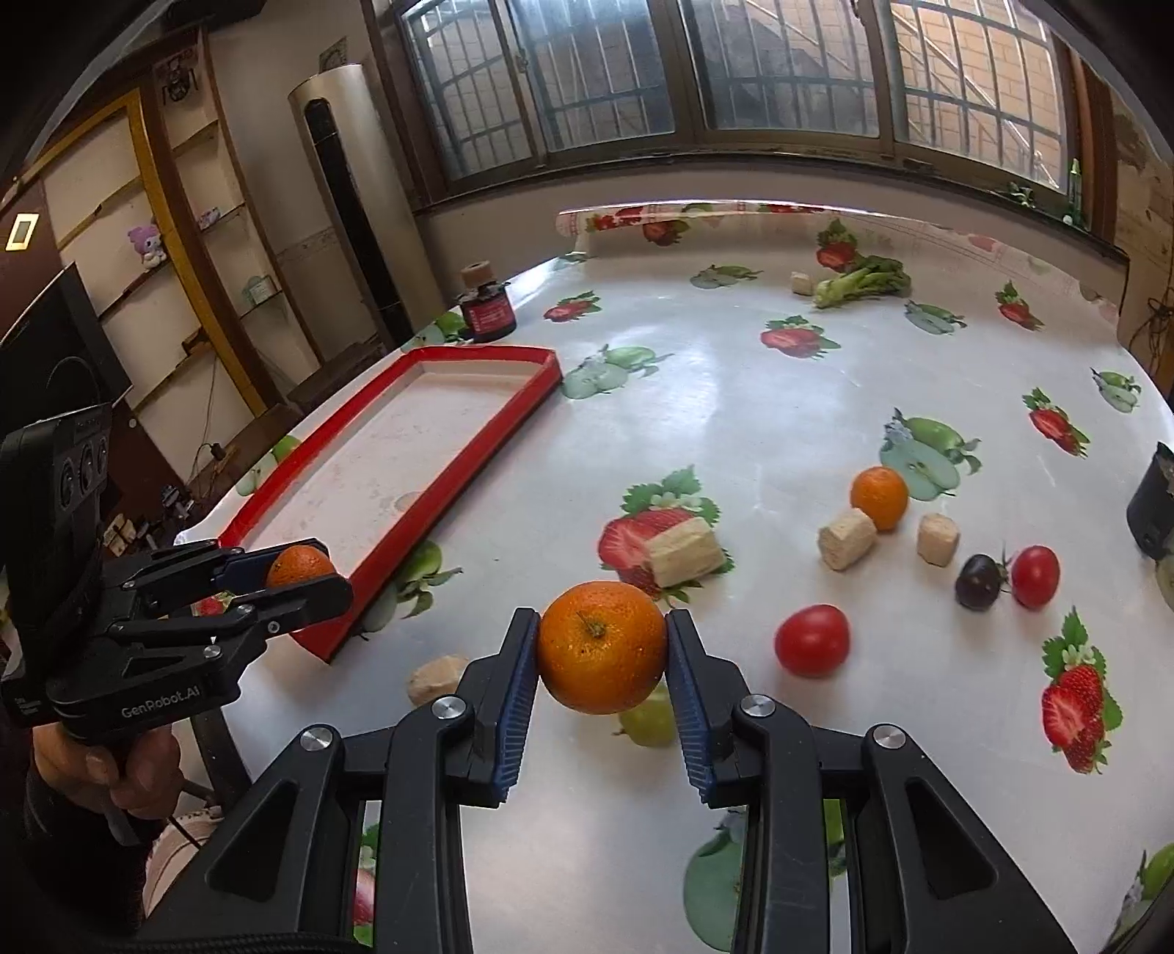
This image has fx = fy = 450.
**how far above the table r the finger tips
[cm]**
7.9

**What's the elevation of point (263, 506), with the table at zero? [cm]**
1.5

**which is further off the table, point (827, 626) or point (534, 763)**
point (827, 626)

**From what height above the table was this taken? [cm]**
19.7

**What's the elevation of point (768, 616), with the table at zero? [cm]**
0.0

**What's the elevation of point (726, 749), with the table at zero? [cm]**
11.5

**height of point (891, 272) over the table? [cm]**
2.8

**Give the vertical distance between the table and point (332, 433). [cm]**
1.6

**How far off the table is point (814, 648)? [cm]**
2.2

